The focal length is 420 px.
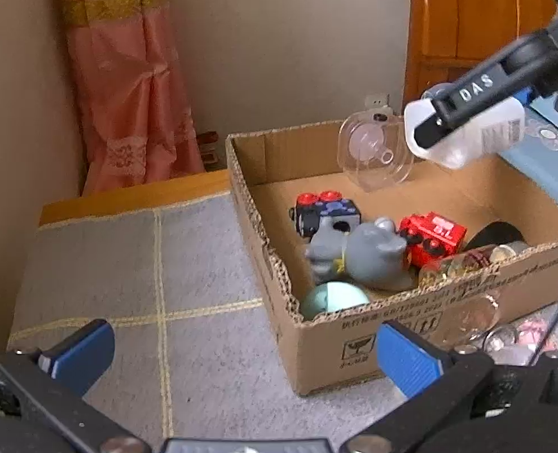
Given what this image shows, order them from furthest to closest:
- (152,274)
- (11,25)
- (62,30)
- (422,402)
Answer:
(62,30), (11,25), (152,274), (422,402)

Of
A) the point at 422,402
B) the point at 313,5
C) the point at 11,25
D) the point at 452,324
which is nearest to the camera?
the point at 422,402

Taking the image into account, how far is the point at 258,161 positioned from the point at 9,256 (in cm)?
29.8

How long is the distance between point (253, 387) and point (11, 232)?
13.82 inches

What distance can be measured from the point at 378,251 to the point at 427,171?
0.221 meters

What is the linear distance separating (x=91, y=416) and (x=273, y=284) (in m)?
0.174

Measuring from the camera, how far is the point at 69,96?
738 mm

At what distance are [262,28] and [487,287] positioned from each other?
97.1 centimetres

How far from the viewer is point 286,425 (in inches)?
9.07

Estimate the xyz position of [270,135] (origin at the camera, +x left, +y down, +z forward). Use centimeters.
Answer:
(0.7, -8.5, 39.2)

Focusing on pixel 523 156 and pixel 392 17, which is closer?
pixel 523 156

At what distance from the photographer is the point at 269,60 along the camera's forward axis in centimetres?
107.1

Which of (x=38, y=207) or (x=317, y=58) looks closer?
(x=38, y=207)

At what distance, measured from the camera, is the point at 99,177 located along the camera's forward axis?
0.766 meters

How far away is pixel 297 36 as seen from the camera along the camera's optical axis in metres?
1.049

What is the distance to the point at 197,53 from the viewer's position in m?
1.013

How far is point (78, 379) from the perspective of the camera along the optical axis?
101 mm

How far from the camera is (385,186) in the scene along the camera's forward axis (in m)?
0.415

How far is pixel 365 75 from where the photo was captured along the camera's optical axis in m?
1.155

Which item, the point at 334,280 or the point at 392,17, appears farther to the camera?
the point at 392,17

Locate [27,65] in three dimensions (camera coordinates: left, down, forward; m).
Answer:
(0.365, -0.240, 0.507)

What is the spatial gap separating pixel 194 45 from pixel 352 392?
975 mm

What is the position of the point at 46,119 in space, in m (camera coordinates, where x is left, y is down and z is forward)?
(0.371, -0.174, 0.589)
